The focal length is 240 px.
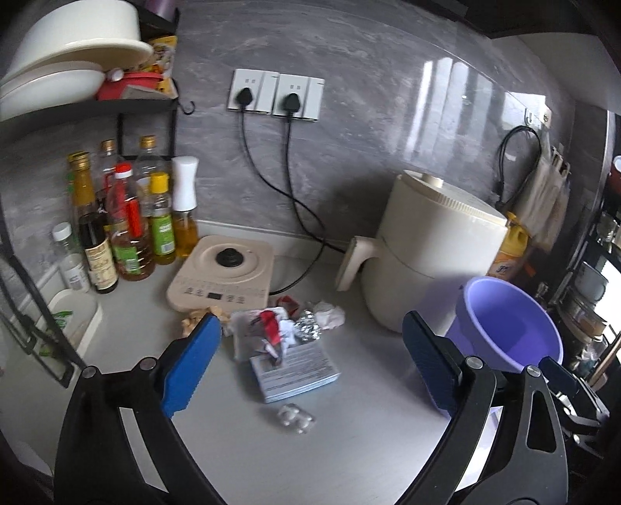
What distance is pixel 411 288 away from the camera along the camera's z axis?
344mm

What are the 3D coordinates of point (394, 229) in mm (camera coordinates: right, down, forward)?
(138, -33, 373)

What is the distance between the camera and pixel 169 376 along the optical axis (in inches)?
2.40

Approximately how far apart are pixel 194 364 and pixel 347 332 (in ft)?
1.10

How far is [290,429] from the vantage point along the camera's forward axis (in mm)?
226

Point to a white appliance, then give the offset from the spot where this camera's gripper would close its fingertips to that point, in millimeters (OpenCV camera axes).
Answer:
(431, 256), offset (174, -24, 181)

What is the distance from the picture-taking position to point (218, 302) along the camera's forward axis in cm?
34.9

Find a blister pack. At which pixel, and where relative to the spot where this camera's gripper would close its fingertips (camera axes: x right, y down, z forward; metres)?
(295,418), offset (-0.016, 0.159, 0.095)

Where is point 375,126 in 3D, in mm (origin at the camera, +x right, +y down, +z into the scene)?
(132, -245, 420)

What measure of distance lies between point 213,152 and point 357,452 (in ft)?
1.84

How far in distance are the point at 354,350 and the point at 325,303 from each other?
0.10 m

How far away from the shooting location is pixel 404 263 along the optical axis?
344mm

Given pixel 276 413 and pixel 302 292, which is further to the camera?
pixel 302 292

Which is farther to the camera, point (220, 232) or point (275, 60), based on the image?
point (220, 232)

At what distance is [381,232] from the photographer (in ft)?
1.39

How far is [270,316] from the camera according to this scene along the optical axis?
0.961ft

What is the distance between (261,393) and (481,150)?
2.173ft

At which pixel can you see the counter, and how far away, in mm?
(349,447), 213 mm

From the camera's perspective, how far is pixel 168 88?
32.4 cm

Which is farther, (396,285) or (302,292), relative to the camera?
(302,292)

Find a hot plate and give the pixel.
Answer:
(223, 272)
